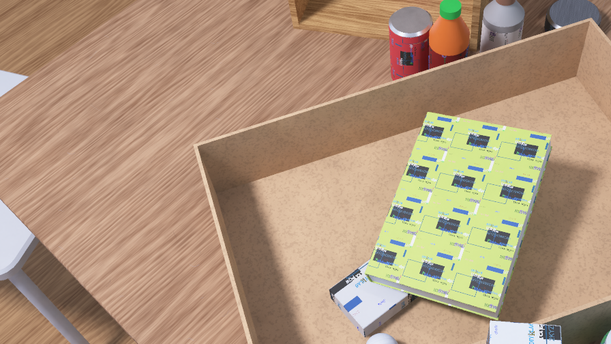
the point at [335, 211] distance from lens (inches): 41.9
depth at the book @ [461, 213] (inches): 36.6
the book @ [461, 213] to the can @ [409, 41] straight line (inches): 11.8
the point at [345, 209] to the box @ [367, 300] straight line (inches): 6.4
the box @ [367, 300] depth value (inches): 37.1
